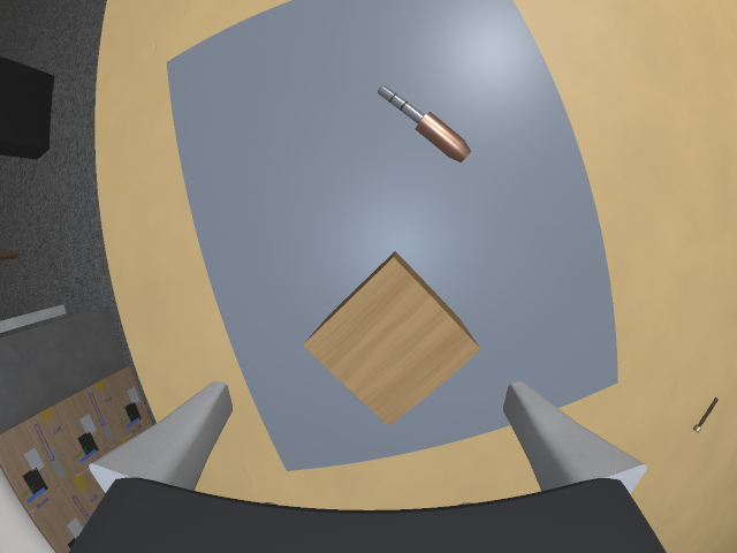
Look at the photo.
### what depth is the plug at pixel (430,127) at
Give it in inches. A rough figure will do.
6 in.

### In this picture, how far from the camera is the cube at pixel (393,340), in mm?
135 mm.

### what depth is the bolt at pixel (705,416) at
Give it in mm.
170 mm.

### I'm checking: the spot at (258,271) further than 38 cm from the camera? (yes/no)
No.

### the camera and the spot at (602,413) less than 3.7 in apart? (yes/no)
No.

